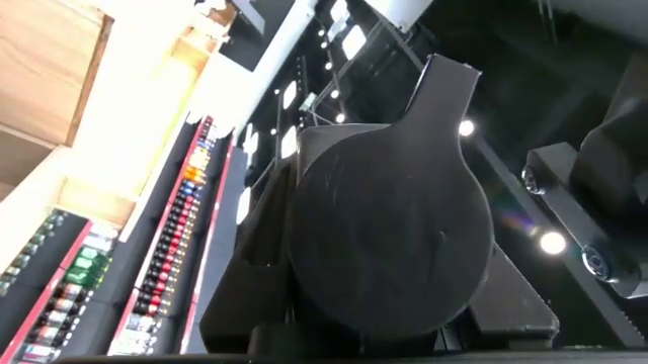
The distance from the camera to the spot at pixel x=47, y=22 is 55.4 centimeters.
The spot at pixel x=614, y=224 appears at a camera distance of 16.9 centimeters.
Given the spot at pixel x=91, y=123 and the spot at pixel x=621, y=191, the farther one from the lens is the spot at pixel x=91, y=123.
The depth of the spot at pixel x=622, y=263 is 16.2 centimeters.
From the viewpoint of this photo, the spot at pixel x=591, y=186 is 18.0 centimeters away.
The spot at pixel x=22, y=138 sits 65.5 centimeters from the camera.
The spot at pixel x=622, y=263 lies at a distance from the spot at pixel x=591, y=186 of about 4.1 centimeters.
Taking depth into account, the spot at pixel x=621, y=191 and the spot at pixel x=22, y=138 are 90.1 centimeters apart.
